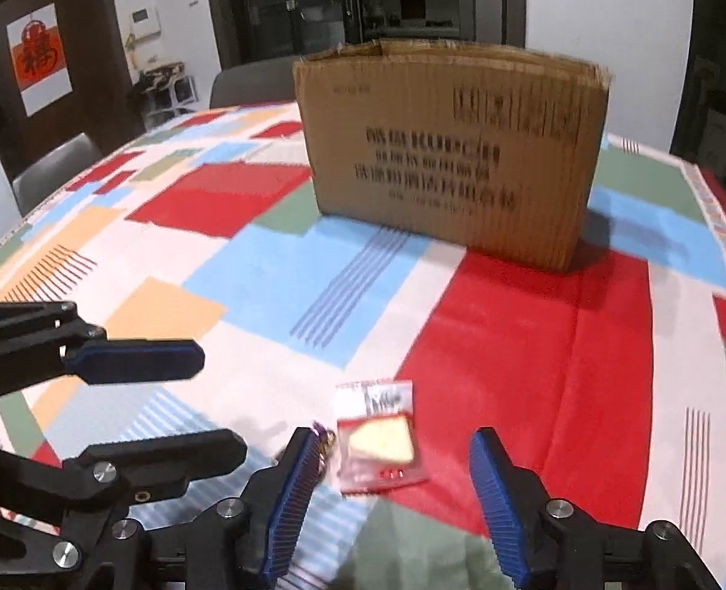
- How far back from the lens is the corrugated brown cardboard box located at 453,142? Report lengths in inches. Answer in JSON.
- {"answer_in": 9.5}
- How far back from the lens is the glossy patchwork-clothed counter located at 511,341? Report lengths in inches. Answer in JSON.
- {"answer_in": 8.8}
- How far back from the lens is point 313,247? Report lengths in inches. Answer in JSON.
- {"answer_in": 12.8}
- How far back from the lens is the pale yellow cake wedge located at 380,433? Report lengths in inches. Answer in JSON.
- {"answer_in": 7.1}
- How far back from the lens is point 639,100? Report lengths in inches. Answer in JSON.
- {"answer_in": 37.0}
